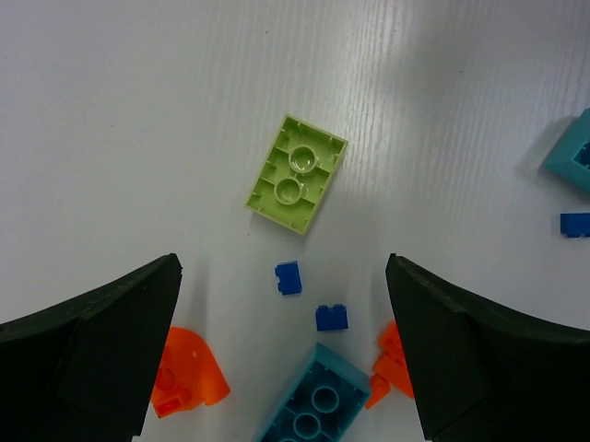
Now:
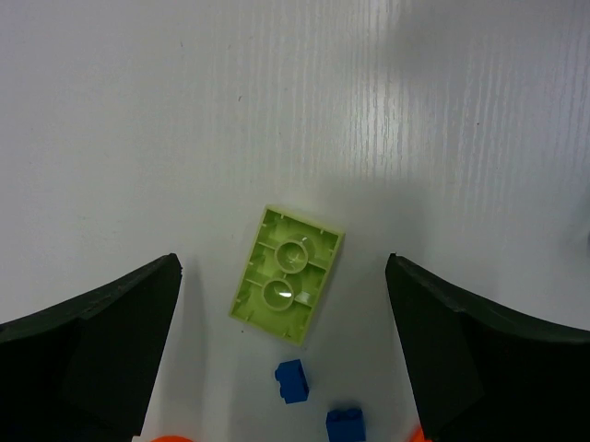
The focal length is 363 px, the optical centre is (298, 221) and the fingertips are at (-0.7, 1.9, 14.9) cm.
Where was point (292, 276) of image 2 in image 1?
[301, 177]
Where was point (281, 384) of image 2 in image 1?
[280, 279]
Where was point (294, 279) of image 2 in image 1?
[302, 181]
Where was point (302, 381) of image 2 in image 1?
[298, 279]
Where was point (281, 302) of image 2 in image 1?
[290, 199]
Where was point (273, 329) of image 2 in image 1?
[280, 219]
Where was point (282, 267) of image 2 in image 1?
[294, 168]
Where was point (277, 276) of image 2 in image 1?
[288, 176]
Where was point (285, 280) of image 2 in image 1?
[295, 178]
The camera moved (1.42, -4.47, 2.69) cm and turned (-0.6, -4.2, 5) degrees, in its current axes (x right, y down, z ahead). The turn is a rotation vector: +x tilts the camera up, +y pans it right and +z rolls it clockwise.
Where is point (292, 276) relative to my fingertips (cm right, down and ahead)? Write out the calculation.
Same point in image 1: (301, 177)
Lens distortion: small
Corrected for the turn = (301, 177) rotated by (0.6, 4.2, -5) degrees = (324, 172)
Disparity in y = 172 - 276 = -104 px
Pixels from centre = 172 - 221 = -49 px
Depth = (focal length * move down - pixels from centre * move ahead) / disparity = (363 * (-4.47) - (-49) * 2.69) / (-104) = (-1622.61 - (-131.81)) / (-104) = -1490.8 / (-104) = 14.3 cm
Right of the camera = (x - centre x) * depth / focal length = (292 - 298) * 14.3 / 363 = -0.2 cm
Down from the camera = (y - centre y) * depth / focal length = (276 - 221) * 14.3 / 363 = 2.2 cm
From the fingertips = (right, down, depth) - fingertips = (-0.2, 2.2, 14.3) - (-0.7, 1.9, 14.9) = (0.5, 0.3, -0.6) cm
Between the fingers? yes
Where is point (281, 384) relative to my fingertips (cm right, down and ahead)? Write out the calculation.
Same point in image 1: (280, 279)
Lens distortion: small
Corrected for the turn = (280, 279) rotated by (0.6, 4.2, -5) degrees = (312, 275)
Disparity in y = 275 - 384 = -109 px
Pixels from centre = 275 - 221 = 54 px
Depth = (focal length * move down - pixels from centre * move ahead) / disparity = (363 * (-4.47) - 54 * 2.69) / (-109) = (-1622.61 - 145.26) / (-109) = -1767.87 / (-109) = 16.2 cm
Right of the camera = (x - centre x) * depth / focal length = (281 - 298) * 16.2 / 363 = -0.8 cm
Down from the camera = (y - centre y) * depth / focal length = (384 - 221) * 16.2 / 363 = 7.3 cm
From the fingertips = (right, down, depth) - fingertips = (-0.8, 7.3, 16.2) - (-0.7, 1.9, 14.9) = (-0.1, 5.4, 1.3) cm
Between the fingers? no
